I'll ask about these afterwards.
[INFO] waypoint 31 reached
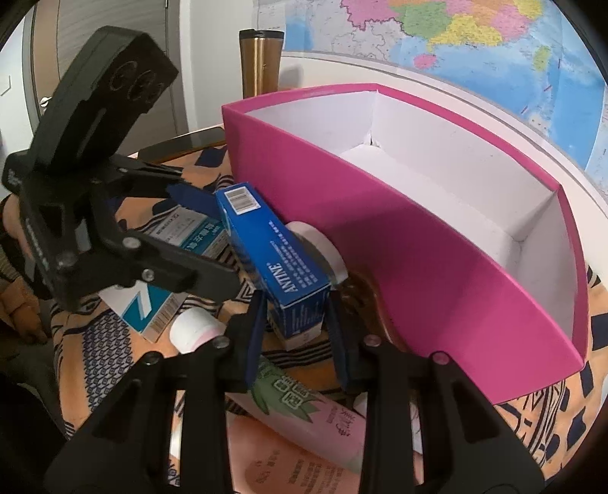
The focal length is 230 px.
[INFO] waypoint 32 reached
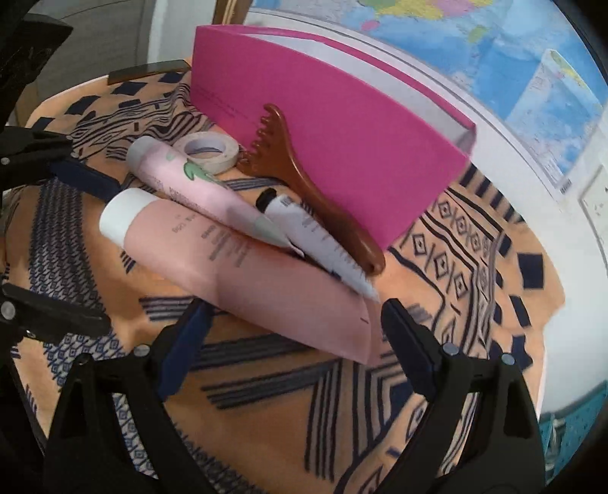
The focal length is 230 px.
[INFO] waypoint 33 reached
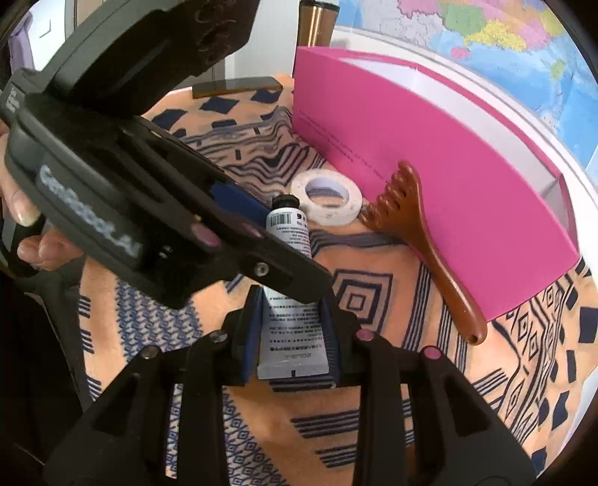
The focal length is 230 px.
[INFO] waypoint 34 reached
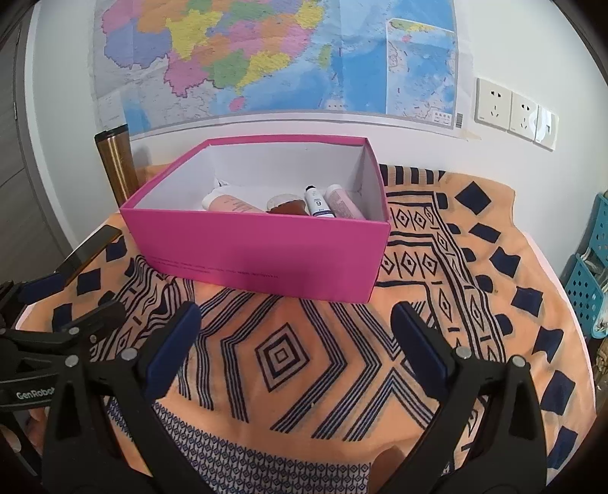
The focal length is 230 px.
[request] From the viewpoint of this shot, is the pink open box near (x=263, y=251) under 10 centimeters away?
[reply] no
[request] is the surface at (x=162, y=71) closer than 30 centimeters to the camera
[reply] no
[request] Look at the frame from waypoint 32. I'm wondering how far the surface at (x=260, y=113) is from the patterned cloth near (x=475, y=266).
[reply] 28.2 centimeters
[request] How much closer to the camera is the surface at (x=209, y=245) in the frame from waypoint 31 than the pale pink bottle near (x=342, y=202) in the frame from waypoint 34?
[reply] 14.4 centimeters
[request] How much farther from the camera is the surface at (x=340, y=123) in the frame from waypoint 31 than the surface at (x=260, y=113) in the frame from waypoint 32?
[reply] 10.8 centimeters
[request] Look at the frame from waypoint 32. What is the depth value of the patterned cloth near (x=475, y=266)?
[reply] 21.6 centimeters
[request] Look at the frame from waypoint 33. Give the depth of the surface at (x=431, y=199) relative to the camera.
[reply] 13.3 centimeters
